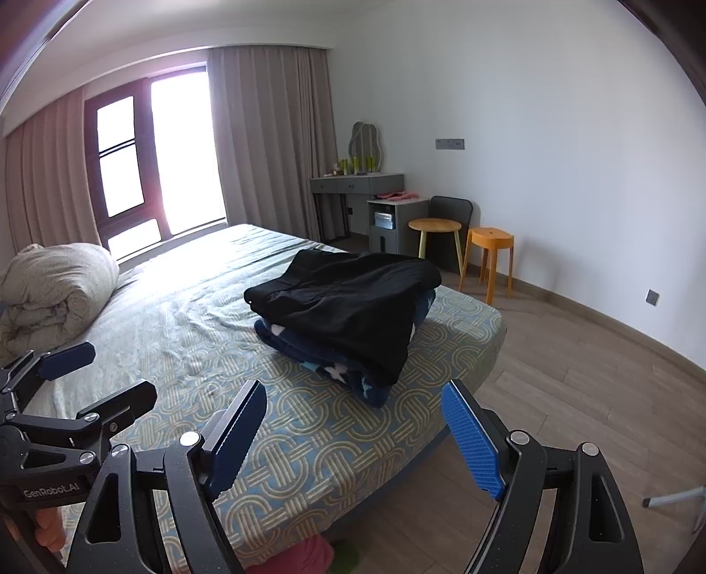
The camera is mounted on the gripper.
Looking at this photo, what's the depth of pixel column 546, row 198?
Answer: I'd say 54.1in.
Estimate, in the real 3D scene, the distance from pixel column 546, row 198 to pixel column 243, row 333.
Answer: About 74.5in.
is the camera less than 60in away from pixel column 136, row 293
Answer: Yes.
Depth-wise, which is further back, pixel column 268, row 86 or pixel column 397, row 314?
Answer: Probably pixel column 268, row 86.
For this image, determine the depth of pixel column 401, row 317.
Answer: Depth: 13.5in.
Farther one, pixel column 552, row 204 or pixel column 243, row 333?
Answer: Pixel column 552, row 204 is the farther one.
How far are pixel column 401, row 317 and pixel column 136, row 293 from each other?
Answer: Somewhere around 43.7in.
